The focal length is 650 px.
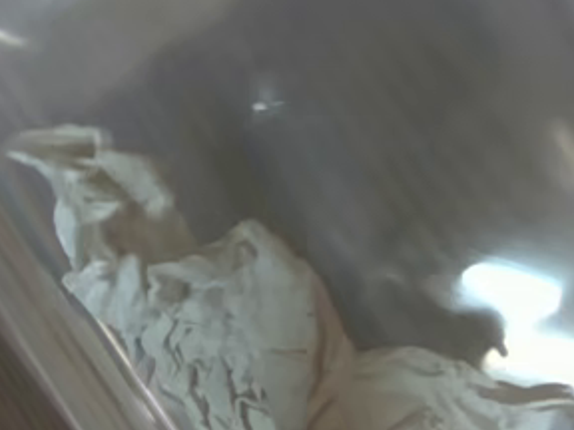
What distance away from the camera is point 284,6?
0.597 ft

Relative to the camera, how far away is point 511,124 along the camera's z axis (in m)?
0.178

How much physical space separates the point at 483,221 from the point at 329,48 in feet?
0.210

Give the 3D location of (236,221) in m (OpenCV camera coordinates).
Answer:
(-0.014, 0.002, 0.185)

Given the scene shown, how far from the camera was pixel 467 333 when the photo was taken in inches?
7.09

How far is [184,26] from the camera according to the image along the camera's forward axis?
185mm

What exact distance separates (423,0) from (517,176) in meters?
0.054

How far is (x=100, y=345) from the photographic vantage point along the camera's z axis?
191 millimetres

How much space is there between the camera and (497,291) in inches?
7.04

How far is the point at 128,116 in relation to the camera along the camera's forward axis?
18.8cm

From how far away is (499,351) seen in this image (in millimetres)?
179

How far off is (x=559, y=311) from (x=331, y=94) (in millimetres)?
88

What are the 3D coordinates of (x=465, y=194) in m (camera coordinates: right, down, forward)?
(0.049, -0.006, 0.179)

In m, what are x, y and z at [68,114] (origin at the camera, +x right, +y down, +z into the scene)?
(-0.062, -0.029, 0.189)

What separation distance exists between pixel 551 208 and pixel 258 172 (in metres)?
0.082

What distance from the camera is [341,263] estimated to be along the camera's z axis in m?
0.182
